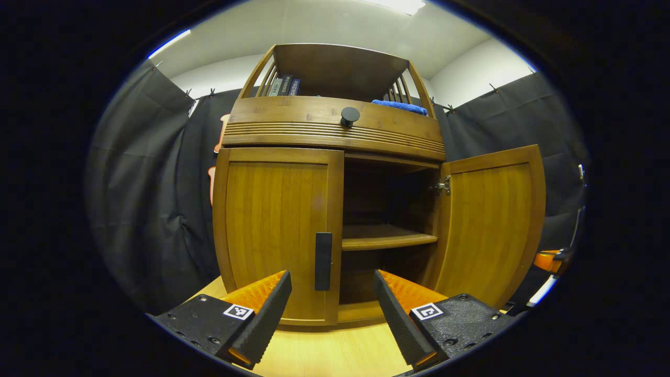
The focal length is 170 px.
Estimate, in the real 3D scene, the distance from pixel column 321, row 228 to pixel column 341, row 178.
11.9 cm
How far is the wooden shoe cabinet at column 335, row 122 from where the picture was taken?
34.7 cm
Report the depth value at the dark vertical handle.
30.0 cm
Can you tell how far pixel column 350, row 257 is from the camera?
71.2 cm
